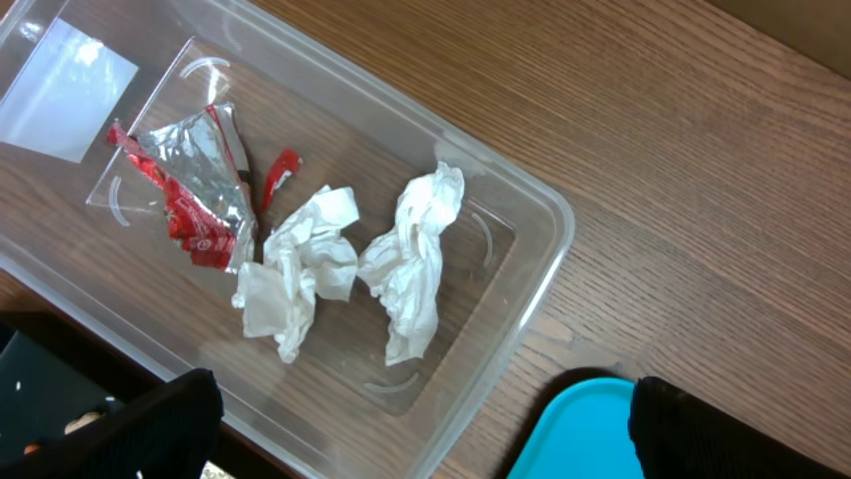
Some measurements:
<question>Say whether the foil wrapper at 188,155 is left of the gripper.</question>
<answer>Yes.</answer>
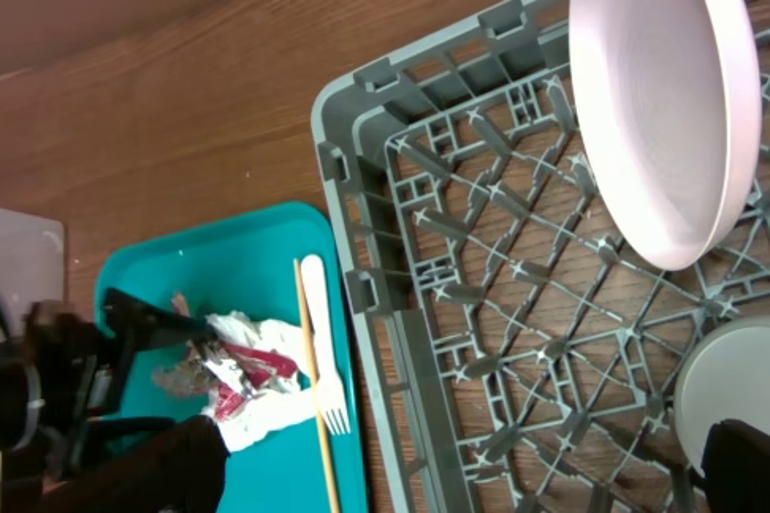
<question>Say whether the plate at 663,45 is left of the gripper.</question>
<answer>No.</answer>
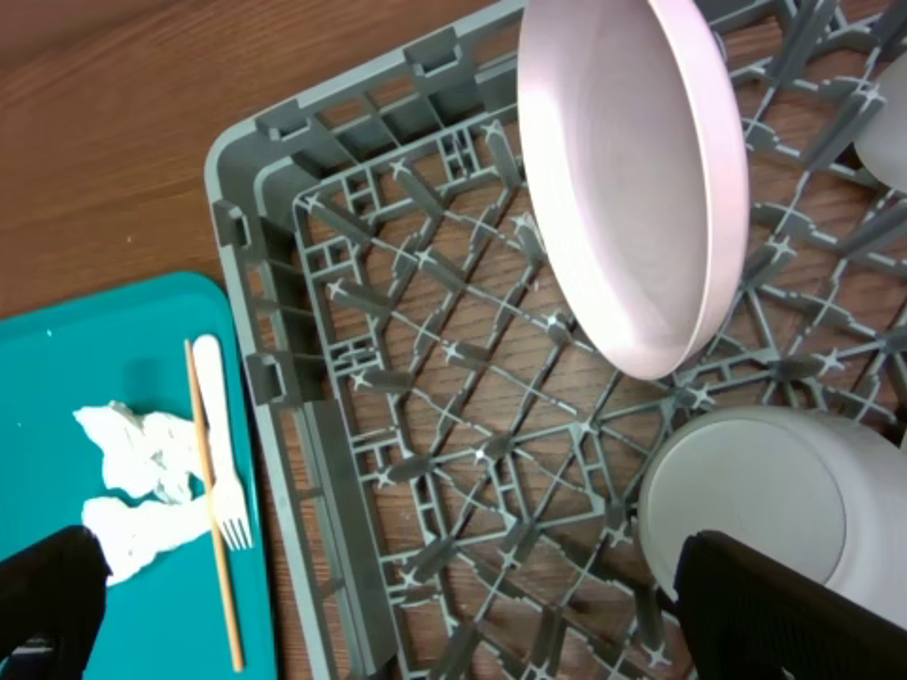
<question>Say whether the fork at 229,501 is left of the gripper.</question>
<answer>Yes.</answer>
